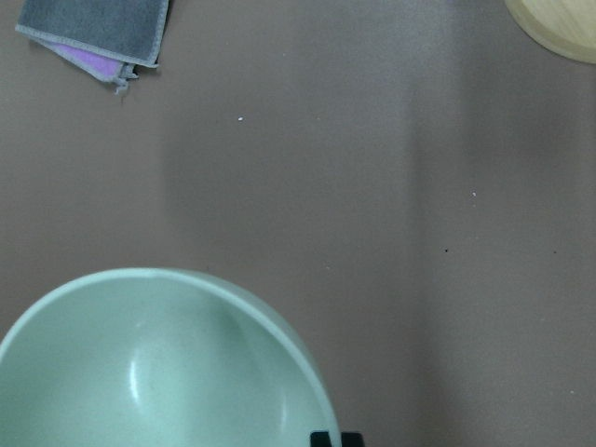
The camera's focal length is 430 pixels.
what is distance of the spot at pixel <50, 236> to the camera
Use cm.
38.1 cm

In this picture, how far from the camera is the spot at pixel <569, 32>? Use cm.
27.5 cm

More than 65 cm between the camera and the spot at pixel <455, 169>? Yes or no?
no

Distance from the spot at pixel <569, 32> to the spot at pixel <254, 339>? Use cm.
27.3 cm

